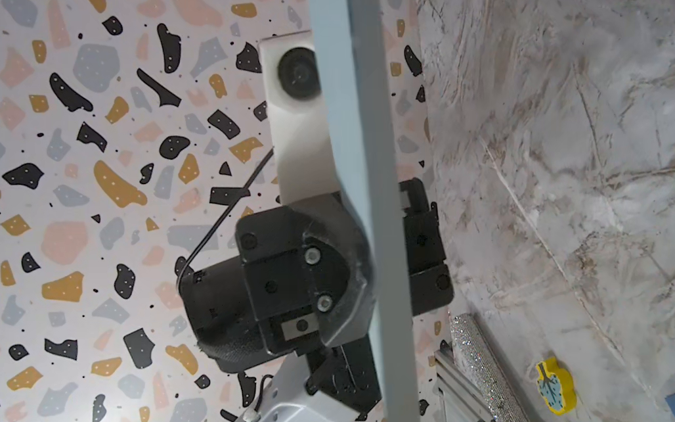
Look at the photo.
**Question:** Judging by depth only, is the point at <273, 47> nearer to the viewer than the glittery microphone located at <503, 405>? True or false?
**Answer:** true

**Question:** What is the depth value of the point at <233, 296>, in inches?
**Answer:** 11.1 inches

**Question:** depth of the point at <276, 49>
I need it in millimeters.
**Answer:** 210 millimeters

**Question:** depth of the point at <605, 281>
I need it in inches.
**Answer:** 14.1 inches

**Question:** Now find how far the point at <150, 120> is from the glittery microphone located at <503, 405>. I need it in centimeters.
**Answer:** 61.4 centimeters

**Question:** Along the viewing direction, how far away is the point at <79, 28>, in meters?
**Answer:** 0.680 meters

